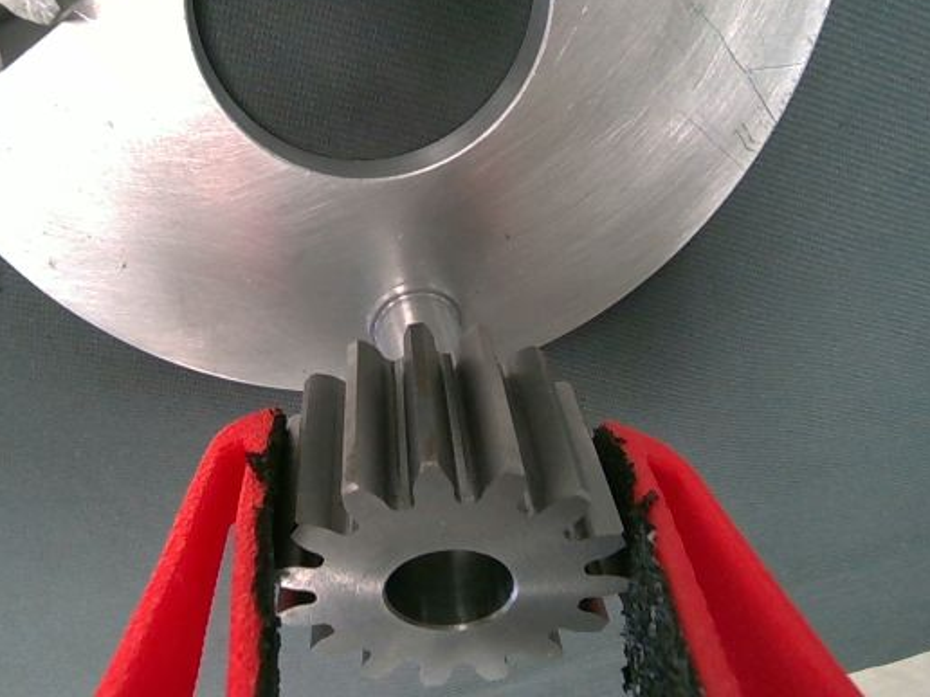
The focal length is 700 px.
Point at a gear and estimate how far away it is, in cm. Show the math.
Pixel: (458, 530)
Edges: (292, 490), (620, 524)
Size in the image = √((620 − 292)² + (524 − 490)²) = 330 px
Physical size ≈ 3.7 cm
Distance from the camera = focal length × physical size / size in the image = 700 × 3.7 / 330 = 7.8 cm
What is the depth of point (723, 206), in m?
0.125
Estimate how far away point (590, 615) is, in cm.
8.4
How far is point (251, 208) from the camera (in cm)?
10.9
